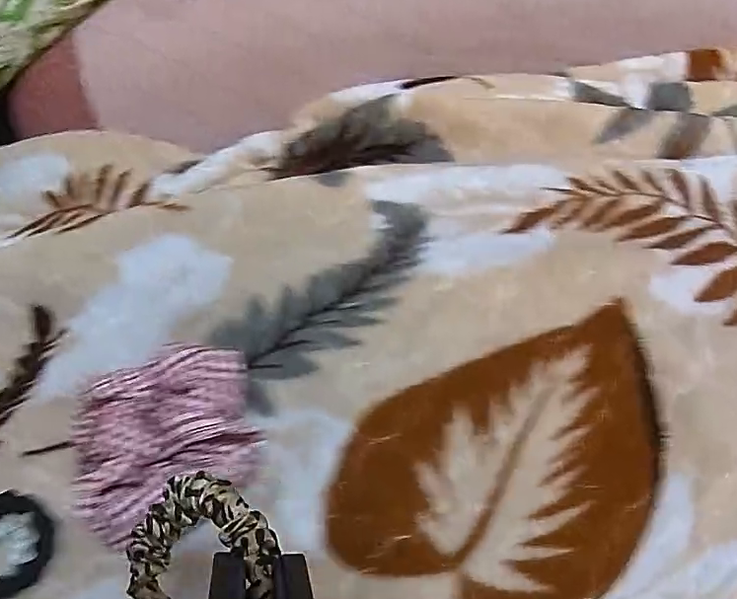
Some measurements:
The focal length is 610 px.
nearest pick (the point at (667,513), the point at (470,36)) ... The point at (667,513).
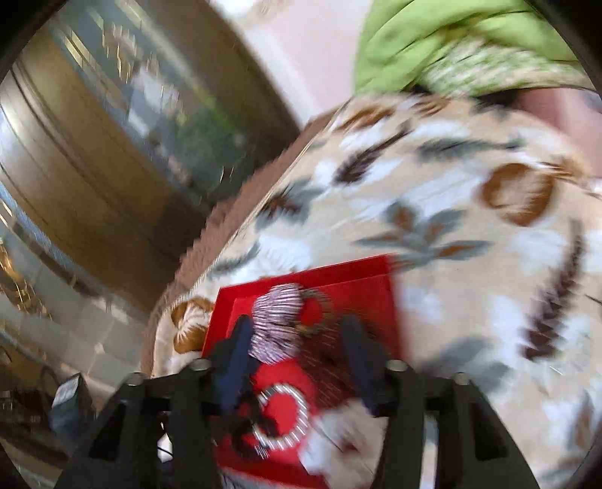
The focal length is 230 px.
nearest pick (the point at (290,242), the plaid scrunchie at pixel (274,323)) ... The plaid scrunchie at pixel (274,323).
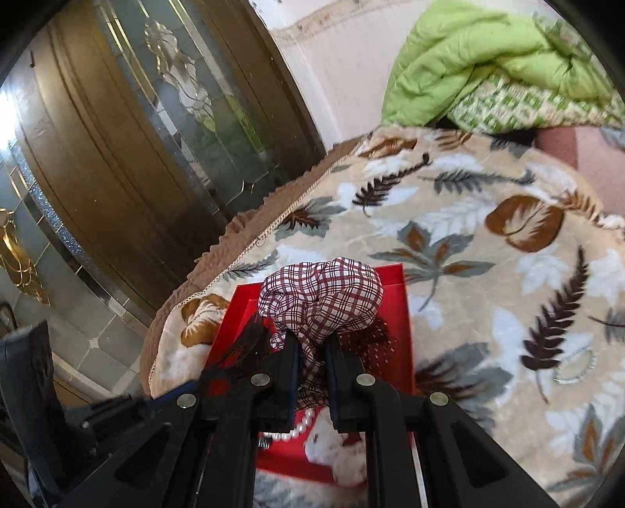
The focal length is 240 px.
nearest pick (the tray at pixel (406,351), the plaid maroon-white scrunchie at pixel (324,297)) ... The plaid maroon-white scrunchie.
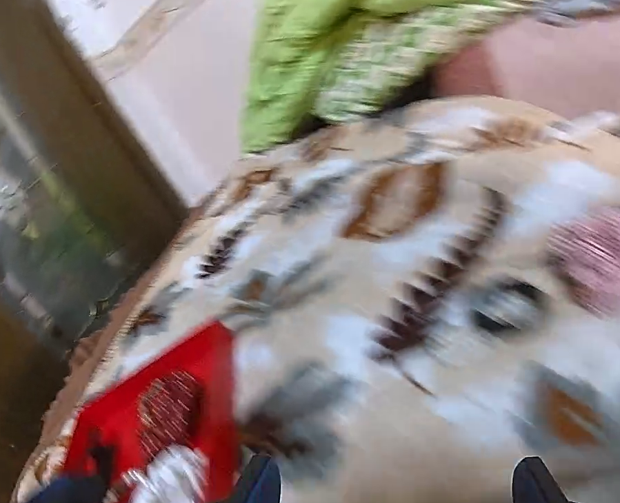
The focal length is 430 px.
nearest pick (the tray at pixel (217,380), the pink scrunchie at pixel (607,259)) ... The pink scrunchie.
